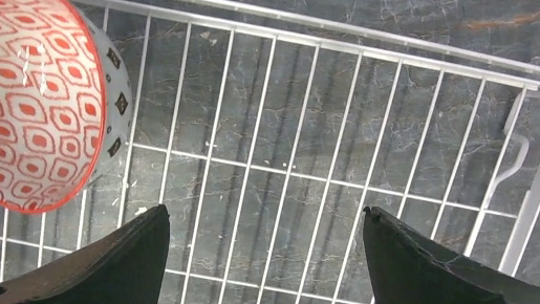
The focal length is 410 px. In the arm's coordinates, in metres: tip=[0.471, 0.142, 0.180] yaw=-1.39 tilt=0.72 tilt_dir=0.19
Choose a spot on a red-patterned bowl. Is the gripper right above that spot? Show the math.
Red-patterned bowl: pixel (36, 88)
Going straight down, the gripper lands at: (268, 160)
Error right in the picture ≈ -0.128 m
Error up in the picture ≈ 0.052 m
Picture right, in the arm's axes = (cos(yaw), sin(yaw)) = (cos(-1.39), sin(-1.39)) = (0.180, -0.984)
Picture up, in the arm's axes = (-sin(yaw), cos(yaw)) = (0.984, 0.180)
Move = error right * picture right + error up * picture up = -0.128 * (0.180, -0.984) + 0.052 * (0.984, 0.180) = (0.028, 0.135) m
Target = tip + move = (0.471, 0.142) + (0.028, 0.135) = (0.499, 0.277) m
Length of the move = sqrt(0.028^2 + 0.135^2) = 0.138 m
Lined up (within 0.02 m)? 0.138 >= 0.02, so no
